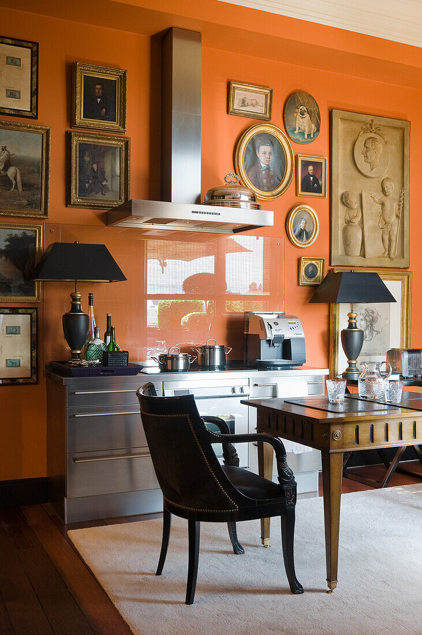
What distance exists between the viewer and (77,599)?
277cm

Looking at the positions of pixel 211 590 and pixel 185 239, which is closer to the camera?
pixel 211 590

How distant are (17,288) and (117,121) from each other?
1423mm

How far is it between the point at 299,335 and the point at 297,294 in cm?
65

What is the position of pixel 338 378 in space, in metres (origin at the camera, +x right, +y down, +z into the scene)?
(0.66, 0.32, 3.18)

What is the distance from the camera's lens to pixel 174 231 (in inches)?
182

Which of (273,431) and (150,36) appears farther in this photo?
(150,36)

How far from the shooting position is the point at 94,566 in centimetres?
310

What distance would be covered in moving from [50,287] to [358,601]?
2.76 m

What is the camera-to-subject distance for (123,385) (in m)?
3.93

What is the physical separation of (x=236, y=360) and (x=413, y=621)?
255cm

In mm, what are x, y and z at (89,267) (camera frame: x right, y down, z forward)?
(-782, -322, 3943)

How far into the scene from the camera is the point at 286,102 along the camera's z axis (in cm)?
510

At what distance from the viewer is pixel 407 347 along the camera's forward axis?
18.6 ft

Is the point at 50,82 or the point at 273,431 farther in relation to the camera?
the point at 50,82

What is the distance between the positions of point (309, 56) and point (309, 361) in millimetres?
2512

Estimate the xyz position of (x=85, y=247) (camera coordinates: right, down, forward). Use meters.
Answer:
(-0.83, -0.46, 4.02)

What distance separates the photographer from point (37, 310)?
4.21m

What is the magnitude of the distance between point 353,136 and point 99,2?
246cm

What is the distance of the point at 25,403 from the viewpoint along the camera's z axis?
4.20 meters

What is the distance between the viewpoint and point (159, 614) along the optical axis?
2617mm
